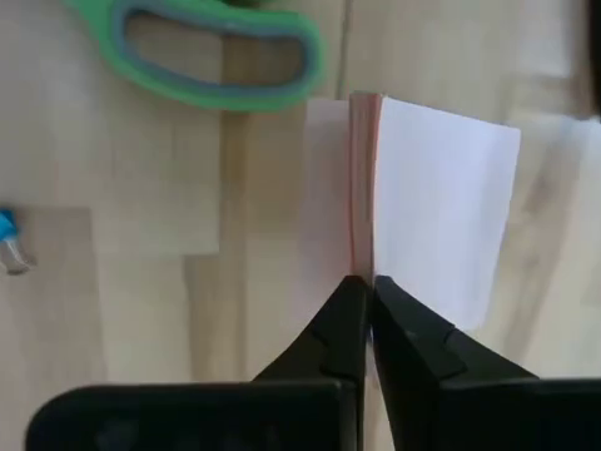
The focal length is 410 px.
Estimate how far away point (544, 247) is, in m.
0.227
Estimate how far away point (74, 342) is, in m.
0.156
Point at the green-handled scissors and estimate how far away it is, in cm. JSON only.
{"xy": [190, 88], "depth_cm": 13.8}
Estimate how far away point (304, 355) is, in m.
0.065
